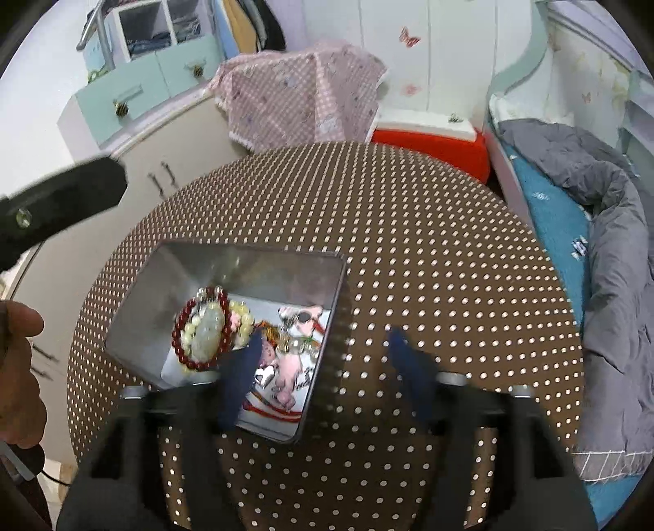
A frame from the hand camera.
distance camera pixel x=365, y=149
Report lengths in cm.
32.9 cm
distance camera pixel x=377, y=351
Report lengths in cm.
15.8 cm
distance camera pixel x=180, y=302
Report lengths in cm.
18.5 cm
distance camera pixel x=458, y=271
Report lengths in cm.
18.7 cm
